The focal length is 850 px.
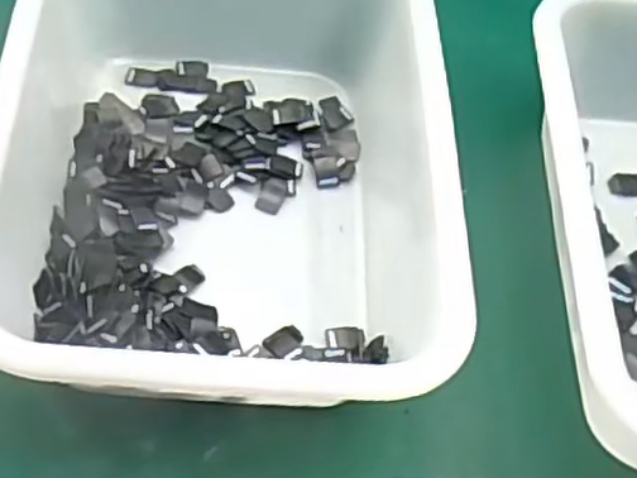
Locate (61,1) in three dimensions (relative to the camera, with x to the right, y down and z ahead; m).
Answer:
(-0.121, -0.109, 0.398)

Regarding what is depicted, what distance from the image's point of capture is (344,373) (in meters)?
0.30

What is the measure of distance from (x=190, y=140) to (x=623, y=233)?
210mm

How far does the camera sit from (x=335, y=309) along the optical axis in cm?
37.0

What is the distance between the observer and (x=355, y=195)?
1.351 ft

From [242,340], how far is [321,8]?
0.18 m

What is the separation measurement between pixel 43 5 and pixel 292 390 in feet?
0.68

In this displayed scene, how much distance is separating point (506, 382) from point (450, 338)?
71mm

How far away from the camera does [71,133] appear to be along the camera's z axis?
0.40 meters

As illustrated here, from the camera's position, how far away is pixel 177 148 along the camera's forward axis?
40.6 centimetres

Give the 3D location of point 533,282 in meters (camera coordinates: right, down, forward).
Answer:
(0.094, 0.021, 0.393)

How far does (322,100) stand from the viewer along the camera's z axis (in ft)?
1.47

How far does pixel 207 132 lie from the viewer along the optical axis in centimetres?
41.8

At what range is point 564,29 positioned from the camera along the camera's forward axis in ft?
1.36

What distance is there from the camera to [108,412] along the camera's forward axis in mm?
323

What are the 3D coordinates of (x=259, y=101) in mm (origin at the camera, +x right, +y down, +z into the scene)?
(-32, -68, 441)
